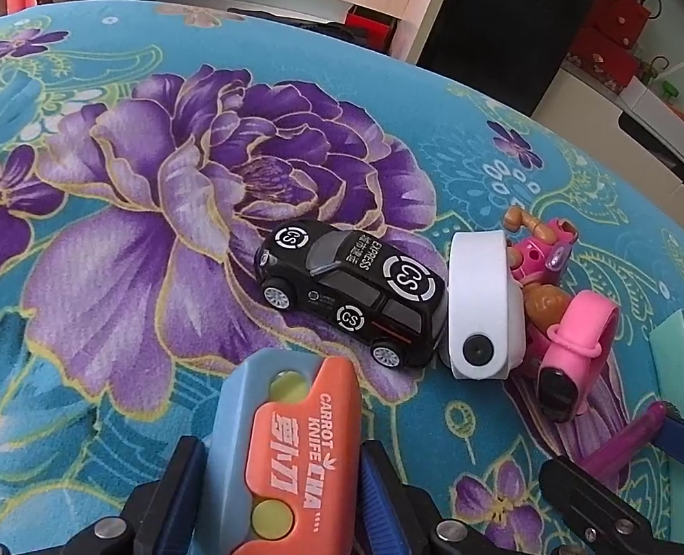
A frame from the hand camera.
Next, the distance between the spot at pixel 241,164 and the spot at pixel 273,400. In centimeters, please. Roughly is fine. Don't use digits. twelve centimetres
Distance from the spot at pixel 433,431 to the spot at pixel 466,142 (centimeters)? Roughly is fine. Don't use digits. nineteen centimetres
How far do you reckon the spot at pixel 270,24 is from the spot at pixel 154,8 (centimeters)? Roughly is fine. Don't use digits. ten centimetres
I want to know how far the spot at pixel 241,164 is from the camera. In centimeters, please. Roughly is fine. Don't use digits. nineteen centimetres
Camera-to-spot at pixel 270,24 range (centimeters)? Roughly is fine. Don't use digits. thirty centimetres
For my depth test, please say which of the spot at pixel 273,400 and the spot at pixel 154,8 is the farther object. the spot at pixel 154,8
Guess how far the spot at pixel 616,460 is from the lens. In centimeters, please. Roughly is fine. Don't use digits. fourteen centimetres
